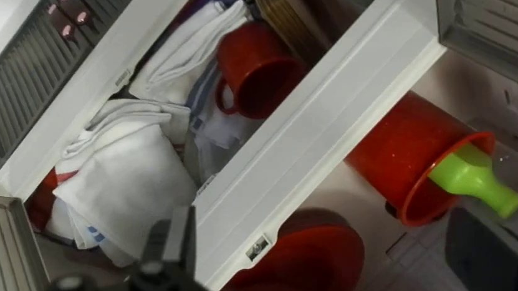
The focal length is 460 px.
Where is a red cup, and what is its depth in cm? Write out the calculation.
Position in the image: (419, 133)
Edges: (384, 197), (456, 119)
Span in pixels = √((456 - 384)² + (197 - 119)²) = 106 px
Physical span ≈ 7.9 cm
Depth = focal length × physical span / span in pixels = 460 × 7.9 / 106 = 34.3 cm
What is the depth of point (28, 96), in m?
0.633
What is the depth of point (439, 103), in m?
0.451
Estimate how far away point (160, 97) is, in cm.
54.9
